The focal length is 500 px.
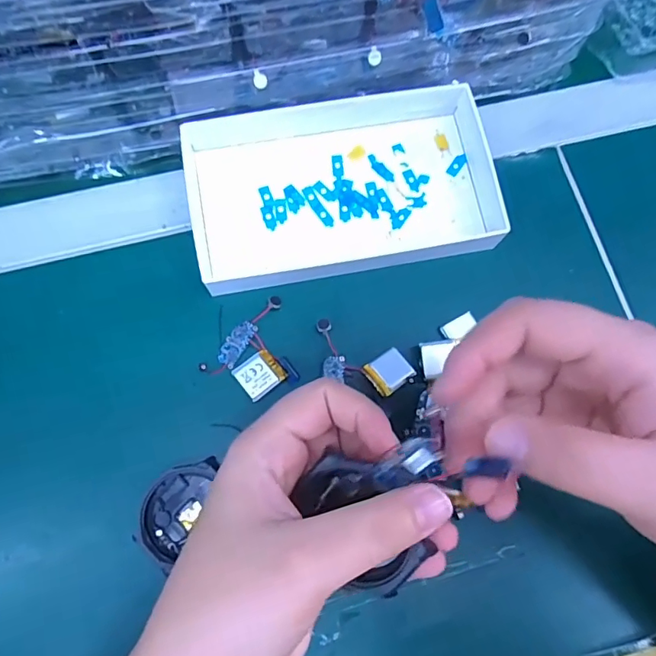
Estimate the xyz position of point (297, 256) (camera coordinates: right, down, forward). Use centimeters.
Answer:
(-1.8, -4.3, 29.8)

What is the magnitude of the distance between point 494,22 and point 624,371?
0.752 ft

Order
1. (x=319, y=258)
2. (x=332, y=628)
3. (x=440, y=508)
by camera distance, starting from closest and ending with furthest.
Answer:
(x=440, y=508), (x=332, y=628), (x=319, y=258)

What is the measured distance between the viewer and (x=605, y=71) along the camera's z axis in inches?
13.16

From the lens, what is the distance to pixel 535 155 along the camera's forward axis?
32.2 centimetres

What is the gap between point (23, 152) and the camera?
0.290 meters

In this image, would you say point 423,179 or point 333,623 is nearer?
point 333,623

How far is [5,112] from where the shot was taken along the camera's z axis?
0.266m

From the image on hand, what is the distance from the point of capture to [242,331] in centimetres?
28.7

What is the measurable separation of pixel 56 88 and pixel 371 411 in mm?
233

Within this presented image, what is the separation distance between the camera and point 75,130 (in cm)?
28.6

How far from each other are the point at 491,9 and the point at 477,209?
0.356 ft

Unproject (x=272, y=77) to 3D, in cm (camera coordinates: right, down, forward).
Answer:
(-3.3, -14.9, 29.8)

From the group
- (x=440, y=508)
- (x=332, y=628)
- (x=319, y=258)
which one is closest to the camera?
(x=440, y=508)

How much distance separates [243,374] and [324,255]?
0.280 ft

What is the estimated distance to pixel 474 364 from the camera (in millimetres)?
170

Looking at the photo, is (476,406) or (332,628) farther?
(332,628)

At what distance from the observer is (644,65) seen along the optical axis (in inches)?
12.94

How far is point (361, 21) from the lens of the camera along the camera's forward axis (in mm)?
264

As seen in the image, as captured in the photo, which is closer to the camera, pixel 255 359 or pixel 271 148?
pixel 255 359

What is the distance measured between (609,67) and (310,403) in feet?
1.017

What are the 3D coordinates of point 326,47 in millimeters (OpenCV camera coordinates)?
(-1, -160, 285)

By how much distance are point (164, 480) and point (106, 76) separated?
21.2cm
